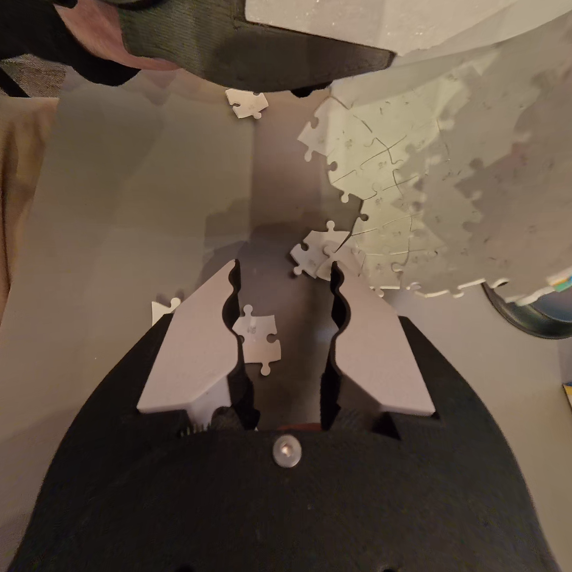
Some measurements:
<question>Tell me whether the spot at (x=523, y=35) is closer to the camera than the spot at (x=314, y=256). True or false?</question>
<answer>True.</answer>
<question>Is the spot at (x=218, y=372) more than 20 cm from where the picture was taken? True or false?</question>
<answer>False.</answer>
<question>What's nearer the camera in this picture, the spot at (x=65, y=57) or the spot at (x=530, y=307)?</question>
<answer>spot at (x=65, y=57)</answer>
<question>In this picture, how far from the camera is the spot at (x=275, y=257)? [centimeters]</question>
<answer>16</answer>
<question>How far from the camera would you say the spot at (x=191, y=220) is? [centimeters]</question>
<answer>16</answer>
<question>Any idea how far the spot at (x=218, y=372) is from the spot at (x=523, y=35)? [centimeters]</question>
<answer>16</answer>
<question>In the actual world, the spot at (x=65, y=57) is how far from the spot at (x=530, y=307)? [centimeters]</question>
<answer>29</answer>
